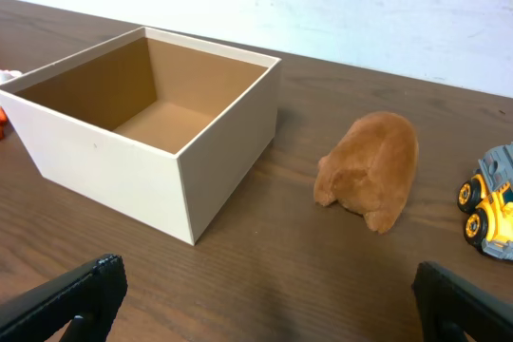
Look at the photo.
### Is the plush near 366,176 on the gripper's line, within 5 cm? (yes/no)
No

### In the direction the gripper is pointing, how far off is the plush near 366,176?
Close to 17 cm.

